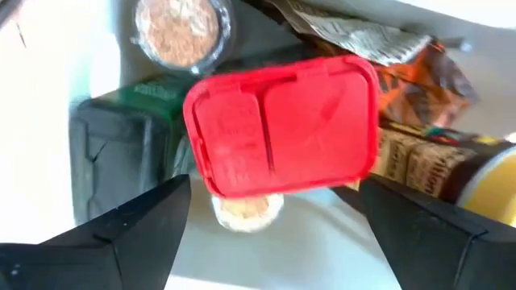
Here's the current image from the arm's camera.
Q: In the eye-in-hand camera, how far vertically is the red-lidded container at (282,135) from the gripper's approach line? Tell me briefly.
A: Around 1.0 inches up, I think.
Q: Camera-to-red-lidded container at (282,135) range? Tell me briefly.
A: 3.5 inches or so.
